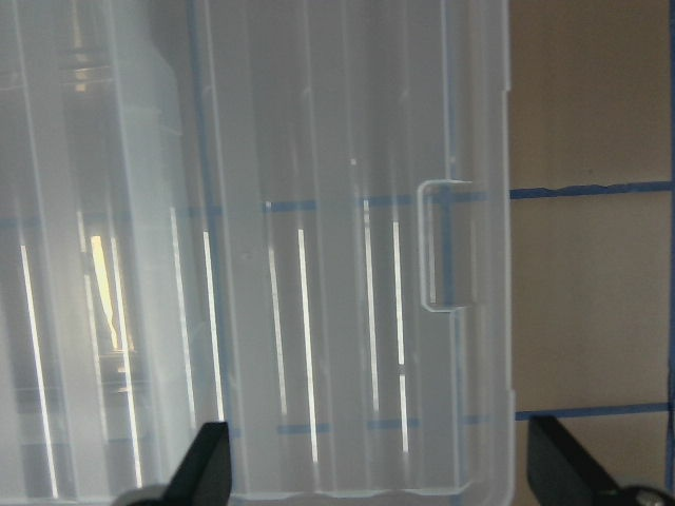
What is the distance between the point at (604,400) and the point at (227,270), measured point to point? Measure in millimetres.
430 mm
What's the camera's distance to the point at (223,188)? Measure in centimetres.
50.0 cm
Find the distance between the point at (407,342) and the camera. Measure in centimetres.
52.3 cm
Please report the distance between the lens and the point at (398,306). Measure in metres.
0.517 m
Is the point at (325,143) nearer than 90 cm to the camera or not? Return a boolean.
true
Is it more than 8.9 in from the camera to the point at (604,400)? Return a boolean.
true
